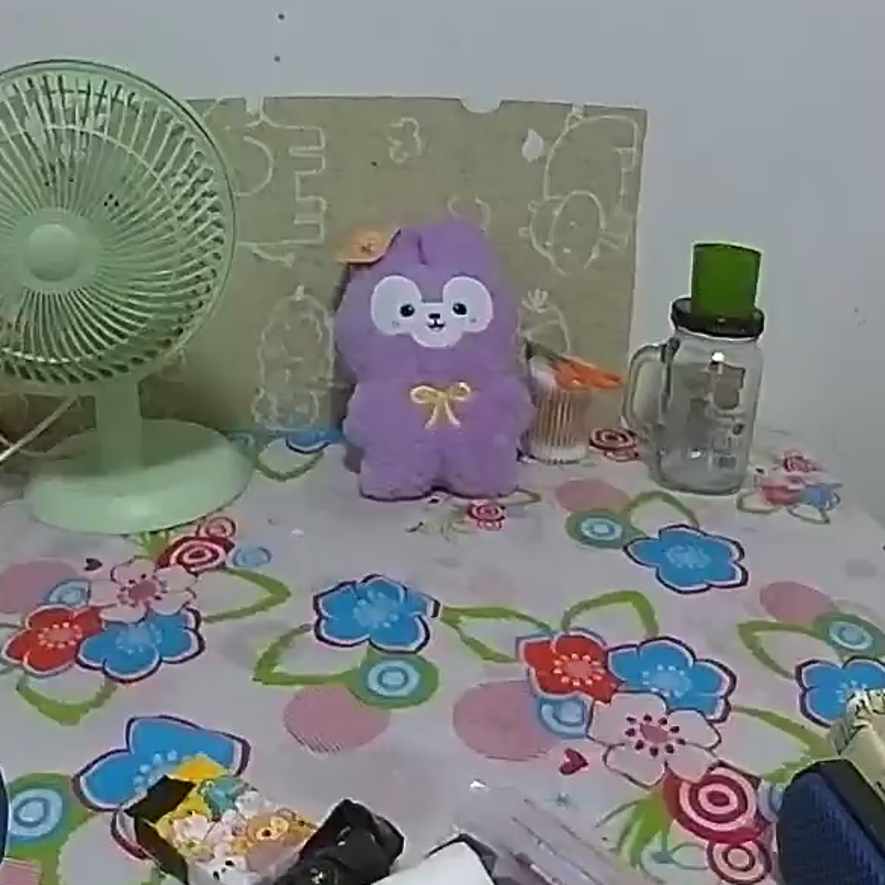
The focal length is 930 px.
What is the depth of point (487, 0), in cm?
66.4
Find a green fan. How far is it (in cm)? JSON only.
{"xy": [61, 218], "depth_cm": 49.7}
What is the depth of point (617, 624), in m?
0.536
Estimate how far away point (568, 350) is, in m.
0.794
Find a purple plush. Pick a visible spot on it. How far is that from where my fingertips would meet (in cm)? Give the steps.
Where the fingertips would meet: at (385, 730), depth ~ 13.1 cm
Purple plush: at (439, 409), depth ~ 66.5 cm
Ahead = object depth - fingertip depth = 66.5 - 13.1 = 53.4 cm
Right of the fingertips ~ 3.8 cm
Down from the fingertips ~ -9.0 cm
Distance = sqrt(ahead**2 + right**2 + down**2) = sqrt(53.4**2 + 3.8**2 + (-9.0)**2) = 54.3 cm
